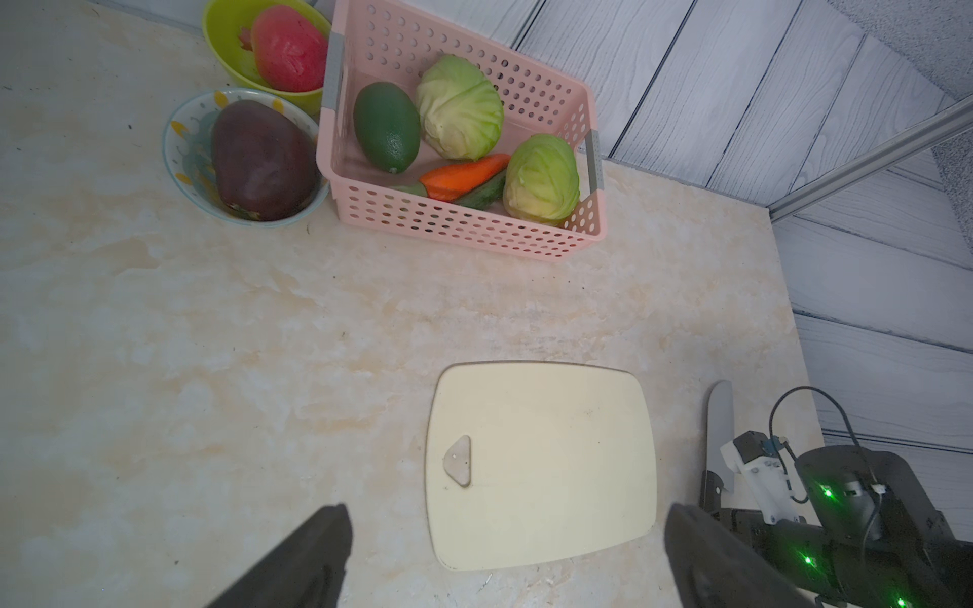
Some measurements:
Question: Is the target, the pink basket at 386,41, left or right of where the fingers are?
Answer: Left, that's it.

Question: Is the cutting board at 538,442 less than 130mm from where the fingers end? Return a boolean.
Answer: false

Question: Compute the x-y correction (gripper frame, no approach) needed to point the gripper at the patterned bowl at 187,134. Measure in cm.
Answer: Shift 25cm left and 8cm up.

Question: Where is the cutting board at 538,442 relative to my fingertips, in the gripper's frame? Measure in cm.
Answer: Shift 5cm right, 21cm down and 22cm forward.

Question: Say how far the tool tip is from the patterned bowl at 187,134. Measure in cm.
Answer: About 36cm.

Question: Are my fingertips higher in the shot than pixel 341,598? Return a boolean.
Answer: True.

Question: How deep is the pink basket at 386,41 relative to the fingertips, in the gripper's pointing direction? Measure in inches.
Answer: Approximately 16in.

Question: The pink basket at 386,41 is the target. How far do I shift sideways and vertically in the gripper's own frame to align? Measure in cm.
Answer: Go 12cm left and 17cm up.

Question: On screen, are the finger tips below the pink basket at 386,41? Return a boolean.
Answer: True.

